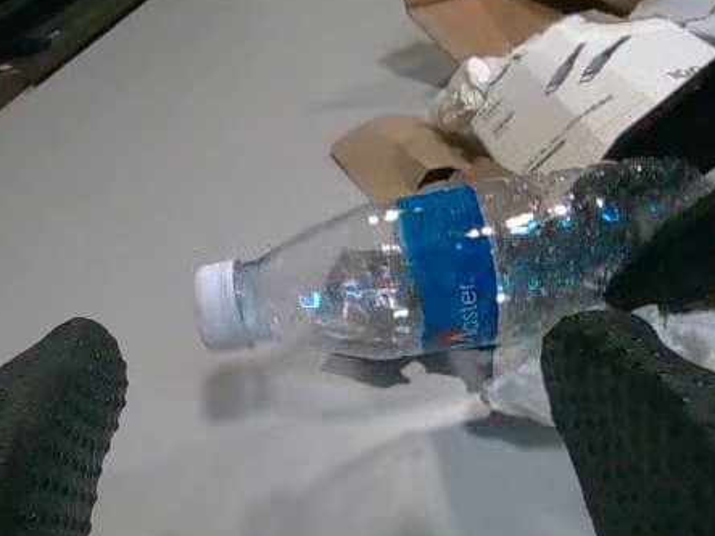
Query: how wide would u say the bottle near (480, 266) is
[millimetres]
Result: 48 mm wide.
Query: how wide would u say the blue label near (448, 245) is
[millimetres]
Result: 23 mm wide.
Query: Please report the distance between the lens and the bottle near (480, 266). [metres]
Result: Looks like 0.186 m.
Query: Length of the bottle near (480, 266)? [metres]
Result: It comes to about 0.137 m.
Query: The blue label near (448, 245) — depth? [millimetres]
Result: Maybe 189 mm.
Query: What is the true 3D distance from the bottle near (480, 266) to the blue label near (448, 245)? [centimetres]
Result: Approximately 1.1 cm.
